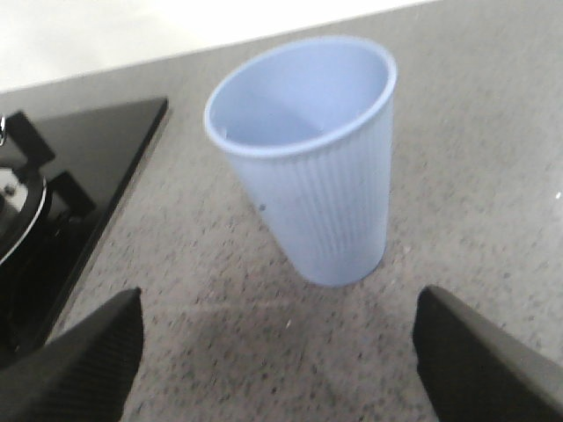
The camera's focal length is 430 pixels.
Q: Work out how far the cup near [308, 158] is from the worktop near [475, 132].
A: 7 inches
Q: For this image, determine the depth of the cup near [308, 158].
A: 6 inches
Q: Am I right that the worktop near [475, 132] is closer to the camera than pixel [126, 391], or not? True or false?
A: False
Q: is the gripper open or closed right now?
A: it's open, with the two dark fingers spread well apart.
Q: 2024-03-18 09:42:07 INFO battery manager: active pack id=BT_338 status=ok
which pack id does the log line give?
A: the log line gives the pack id as BT_338.
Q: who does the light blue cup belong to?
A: i can't tell who owns the cup from a photo.
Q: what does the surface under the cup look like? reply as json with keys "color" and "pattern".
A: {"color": "grey-brown", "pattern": "speckled"}
